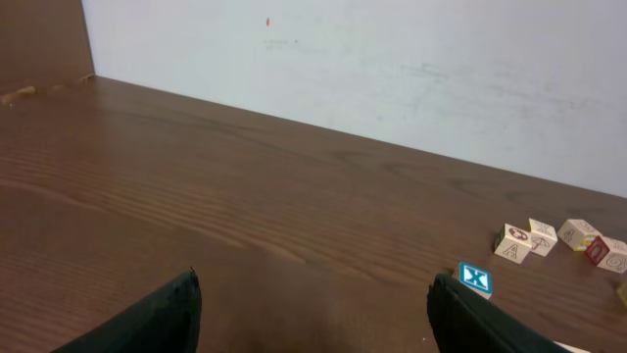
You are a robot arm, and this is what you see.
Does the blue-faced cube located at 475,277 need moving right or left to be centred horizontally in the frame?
left

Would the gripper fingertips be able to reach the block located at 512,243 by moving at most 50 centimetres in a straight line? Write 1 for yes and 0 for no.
1

